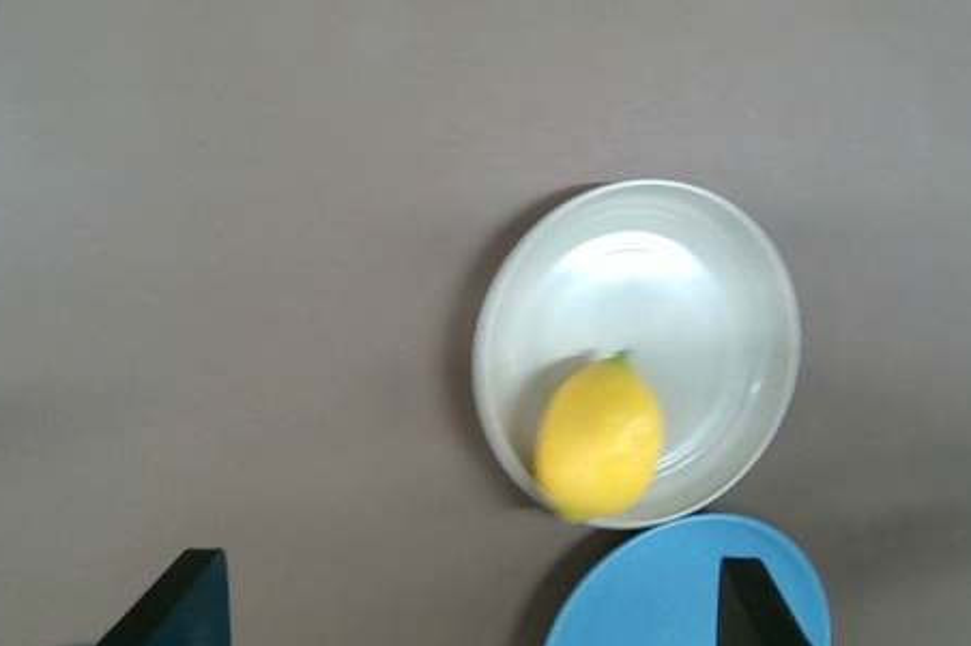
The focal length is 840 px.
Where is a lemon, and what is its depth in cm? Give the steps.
Position in the image: (598, 449)
Opposite edges: (539, 482), (658, 402)
Size in the image = √((658 − 539)² + (482 − 402)²) = 143 px
Physical size ≈ 7.7 cm
Depth = focal length × physical size ÷ size in the image = 840 × 7.7 ÷ 143 = 45.2 cm
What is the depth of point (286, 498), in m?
0.434
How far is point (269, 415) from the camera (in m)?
0.427
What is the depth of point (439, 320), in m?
0.452
